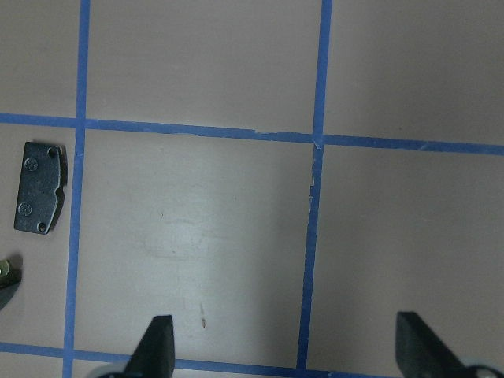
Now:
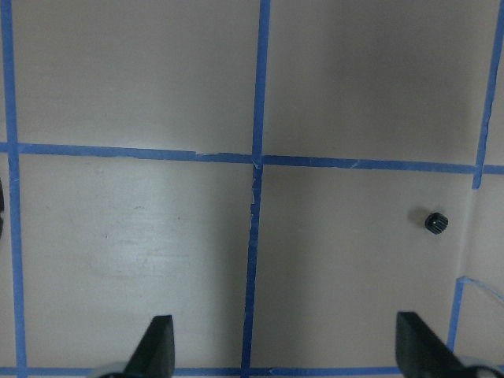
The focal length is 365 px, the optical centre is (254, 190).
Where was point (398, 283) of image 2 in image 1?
[475, 281]
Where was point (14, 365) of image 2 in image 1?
[61, 346]
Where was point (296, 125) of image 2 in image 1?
[359, 104]
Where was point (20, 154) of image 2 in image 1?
[87, 130]
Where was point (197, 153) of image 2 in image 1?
[256, 131]
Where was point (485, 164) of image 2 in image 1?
out of view
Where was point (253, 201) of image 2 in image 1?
[312, 183]
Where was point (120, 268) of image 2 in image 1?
[173, 248]
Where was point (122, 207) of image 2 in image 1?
[179, 185]
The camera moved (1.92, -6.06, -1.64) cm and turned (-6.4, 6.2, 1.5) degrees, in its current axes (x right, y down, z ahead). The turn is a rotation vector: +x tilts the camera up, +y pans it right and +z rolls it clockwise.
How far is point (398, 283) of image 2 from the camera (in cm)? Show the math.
Same point in image 1: (475, 281)
Lens distortion: small
Without the rotation = (475, 281) rotated by (6.4, -6.2, -1.5) degrees = (422, 230)
Parallax in y = 230 − 283 = -53 px
Pixels from centre = 230 − 190 = 40 px
Depth = (focal length × move down − pixels from centre × move ahead) / parallax = (365 × (-6.06) − 40 × (-1.64)) / (-53) = (-2211.9 − (-65.6)) / (-53) = -2146.3 / (-53) = 40.5 cm
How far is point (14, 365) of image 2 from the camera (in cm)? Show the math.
Same point in image 1: (61, 346)
Lens distortion: small
Without the rotation = (61, 346) rotated by (6.4, -6.2, -1.5) degrees = (21, 314)
Parallax in y = 314 − 365 = -51 px
Pixels from centre = 314 − 190 = 124 px
Depth = (focal length × move down − pixels from centre × move ahead) / parallax = (365 × (-6.06) − 124 × (-1.64)) / (-51) = (-2211.9 − (-203.36)) / (-51) = -2008.54 / (-51) = 39.4 cm
